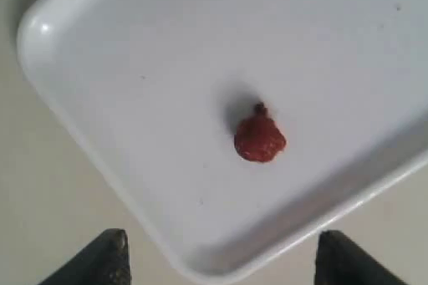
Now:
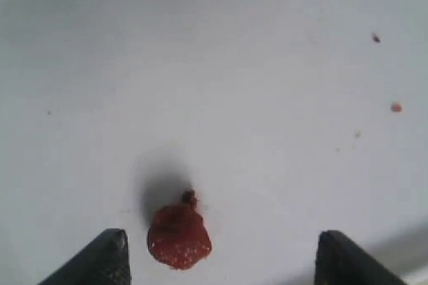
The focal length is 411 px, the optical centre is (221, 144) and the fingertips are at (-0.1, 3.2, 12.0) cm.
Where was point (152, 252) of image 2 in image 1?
[240, 153]
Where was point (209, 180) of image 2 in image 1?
[274, 91]
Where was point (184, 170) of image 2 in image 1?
[253, 88]
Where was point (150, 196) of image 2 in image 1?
[230, 113]
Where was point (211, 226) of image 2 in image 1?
[282, 124]
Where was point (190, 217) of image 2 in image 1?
[264, 122]
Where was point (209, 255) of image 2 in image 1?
[285, 147]
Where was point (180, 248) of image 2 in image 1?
[260, 146]
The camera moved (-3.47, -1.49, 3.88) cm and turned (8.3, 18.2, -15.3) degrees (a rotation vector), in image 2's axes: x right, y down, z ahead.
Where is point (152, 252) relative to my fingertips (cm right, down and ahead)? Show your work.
Same point in image 1: (240, 153)
Lens distortion: small
Corrected for the turn = (240, 153) rotated by (-8.3, -18.2, 15.3) degrees = (96, 201)
Parallax in x = 96 - 152 = -56 px
Pixels from centre = 96 - 221 = -125 px
Depth = (focal length · move right - pixels from centre · move ahead) / parallax = (411 · (-3.47) - (-125) · 3.88) / (-56) = (-1426.17 - (-485)) / (-56) = -941.17 / (-56) = 16.8 cm
Right of the camera = (x - centre x) · depth / focal length = (152 - 221) · 16.8 / 411 = -2.8 cm
Down from the camera = (y - centre y) · depth / focal length = (252 - 144) · 16.8 / 411 = 4.4 cm
From the fingertips = (right, down, depth) - fingertips = (-2.8, 4.4, 16.8) - (-0.1, 3.2, 12.0) = (-2.7, 1.2, 4.8) cm
Between the fingers? no
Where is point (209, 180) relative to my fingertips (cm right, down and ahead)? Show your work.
Same point in image 1: (274, 91)
Lens distortion: small
Corrected for the turn = (274, 91) rotated by (-8.3, -18.2, 15.3) degrees = (148, 149)
Parallax in x = 148 - 209 = -61 px
Pixels from centre = 148 - 221 = -73 px
Depth = (focal length · move right - pixels from centre · move ahead) / parallax = (411 · (-3.47) - (-73) · 3.88) / (-61) = (-1426.17 - (-283.24)) / (-61) = -1142.93 / (-61) = 18.7 cm
Right of the camera = (x - centre x) · depth / focal length = (209 - 221) · 18.7 / 411 = -0.5 cm
Down from the camera = (y - centre y) · depth / focal length = (180 - 144) · 18.7 / 411 = 1.6 cm
From the fingertips = (right, down, depth) - fingertips = (-0.5, 1.6, 18.7) - (-0.1, 3.2, 12.0) = (-0.4, -1.6, 6.7) cm
Between the fingers? no
